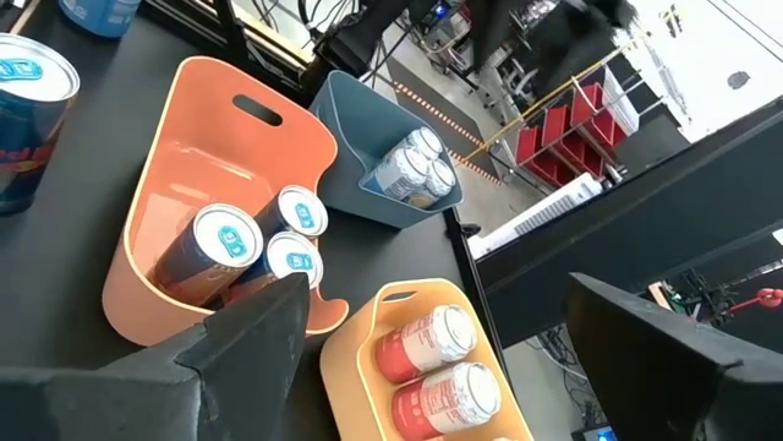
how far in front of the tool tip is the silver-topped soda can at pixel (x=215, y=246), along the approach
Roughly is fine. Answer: 15 centimetres
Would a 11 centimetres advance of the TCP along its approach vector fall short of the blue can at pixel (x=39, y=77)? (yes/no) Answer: yes
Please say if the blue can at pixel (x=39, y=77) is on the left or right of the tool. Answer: left
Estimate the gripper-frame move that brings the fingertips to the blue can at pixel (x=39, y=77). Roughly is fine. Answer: left 23 centimetres, then up 5 centimetres, then forward 17 centimetres
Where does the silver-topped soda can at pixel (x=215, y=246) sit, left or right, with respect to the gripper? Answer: left
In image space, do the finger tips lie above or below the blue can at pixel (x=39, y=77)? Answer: below
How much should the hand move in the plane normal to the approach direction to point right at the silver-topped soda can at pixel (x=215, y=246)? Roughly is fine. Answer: left 13 centimetres, then down 6 centimetres
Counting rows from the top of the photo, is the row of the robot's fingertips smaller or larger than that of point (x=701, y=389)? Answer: smaller
